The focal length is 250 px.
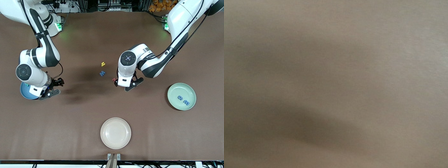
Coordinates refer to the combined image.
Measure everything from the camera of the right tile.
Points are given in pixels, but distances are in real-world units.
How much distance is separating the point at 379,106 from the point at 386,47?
0.057 meters

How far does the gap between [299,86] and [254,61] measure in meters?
0.052

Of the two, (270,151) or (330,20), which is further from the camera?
(270,151)

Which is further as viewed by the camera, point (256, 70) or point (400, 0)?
point (256, 70)

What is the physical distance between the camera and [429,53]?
0.236 m

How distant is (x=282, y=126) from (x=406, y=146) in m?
0.130

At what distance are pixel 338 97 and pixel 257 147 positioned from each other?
0.341 feet

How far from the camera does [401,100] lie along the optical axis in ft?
0.802

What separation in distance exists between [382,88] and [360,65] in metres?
0.032

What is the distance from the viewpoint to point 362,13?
0.237m

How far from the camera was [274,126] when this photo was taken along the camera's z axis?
0.850 feet

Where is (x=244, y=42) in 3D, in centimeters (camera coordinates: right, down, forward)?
(-9.0, -4.0, 25.0)

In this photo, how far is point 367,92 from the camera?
24.6 centimetres

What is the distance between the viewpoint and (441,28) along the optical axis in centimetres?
23.2

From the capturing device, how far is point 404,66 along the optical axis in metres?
0.240

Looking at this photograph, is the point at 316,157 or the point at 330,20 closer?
the point at 330,20

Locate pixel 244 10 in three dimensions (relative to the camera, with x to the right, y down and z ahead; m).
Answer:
(-0.088, -0.070, 0.246)

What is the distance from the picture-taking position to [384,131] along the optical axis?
25.0 cm

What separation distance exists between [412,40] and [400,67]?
0.086 feet

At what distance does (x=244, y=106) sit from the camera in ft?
0.850

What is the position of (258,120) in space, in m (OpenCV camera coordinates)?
(-0.081, 0.039, 0.260)
